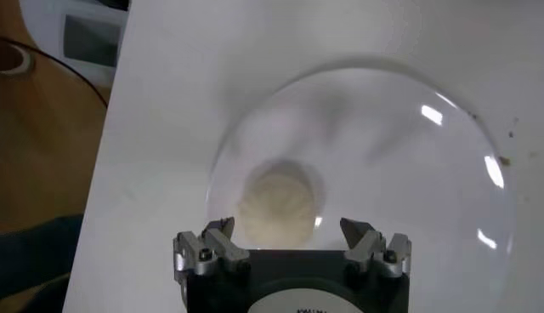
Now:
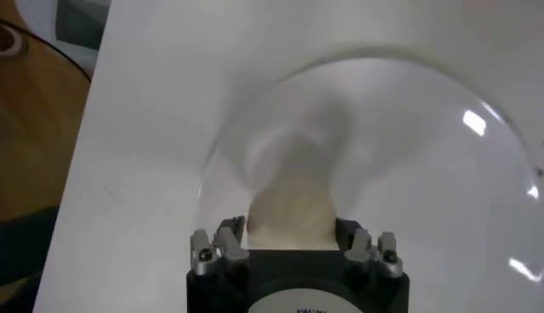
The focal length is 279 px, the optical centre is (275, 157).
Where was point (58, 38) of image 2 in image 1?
[66, 55]
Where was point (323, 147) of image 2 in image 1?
[313, 145]
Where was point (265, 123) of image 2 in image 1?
[262, 127]
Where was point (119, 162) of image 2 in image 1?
[136, 165]
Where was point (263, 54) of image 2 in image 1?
[258, 67]
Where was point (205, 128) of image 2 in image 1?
[210, 132]
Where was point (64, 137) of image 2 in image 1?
[73, 148]
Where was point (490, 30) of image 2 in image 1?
[453, 38]
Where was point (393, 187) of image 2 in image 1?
[376, 178]
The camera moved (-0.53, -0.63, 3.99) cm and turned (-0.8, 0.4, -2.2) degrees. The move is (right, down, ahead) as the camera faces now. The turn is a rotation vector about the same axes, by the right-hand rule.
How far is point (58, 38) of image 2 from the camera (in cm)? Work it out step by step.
Match in image 1: (66, 55)
Lens distortion: small
Corrected for the turn = (66, 55) rotated by (0.8, -0.4, 2.2) degrees = (66, 42)
Shift in x = 66 - 58 = 8 px, too small to triangulate
Depth by eye ≈ 78.6 cm
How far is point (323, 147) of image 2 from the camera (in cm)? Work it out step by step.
Match in image 1: (313, 145)
Lens distortion: small
Corrected for the turn = (313, 145) rotated by (0.8, -0.4, 2.2) degrees = (312, 143)
Shift in x = 312 - 323 = -11 px
Pixels from centre = 312 - 275 = 37 px
Depth = (focal length * move right - pixels from centre * move ahead) / shift = (279 * (-0.53) - 37 * 3.99) / (-11) = (-147.87 - 147.63) / (-11) = -295.5 / (-11) = 26.9 cm
